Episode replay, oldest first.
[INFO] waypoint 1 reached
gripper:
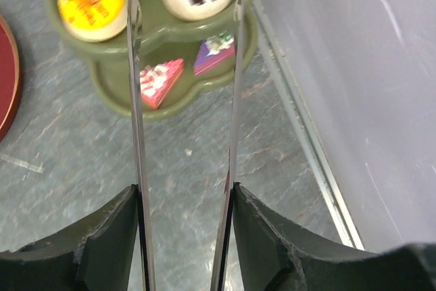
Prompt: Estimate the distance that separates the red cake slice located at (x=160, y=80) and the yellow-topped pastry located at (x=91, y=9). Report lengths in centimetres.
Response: 13.1

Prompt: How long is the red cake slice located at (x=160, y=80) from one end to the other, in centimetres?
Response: 6.1

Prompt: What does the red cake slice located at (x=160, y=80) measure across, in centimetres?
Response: 4.2

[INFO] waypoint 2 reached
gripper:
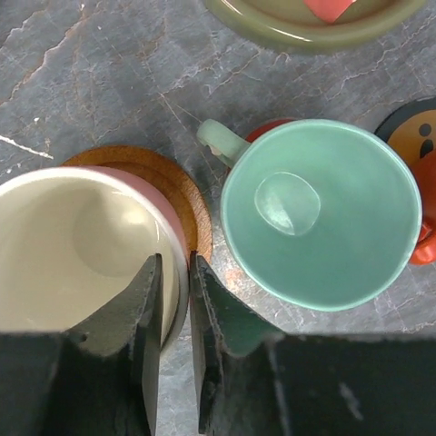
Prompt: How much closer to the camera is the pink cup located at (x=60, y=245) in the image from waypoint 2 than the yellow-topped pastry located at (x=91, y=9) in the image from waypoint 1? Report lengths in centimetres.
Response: 7.2

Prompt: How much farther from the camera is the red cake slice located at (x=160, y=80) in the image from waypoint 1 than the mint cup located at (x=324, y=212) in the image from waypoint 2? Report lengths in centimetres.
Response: 13.9

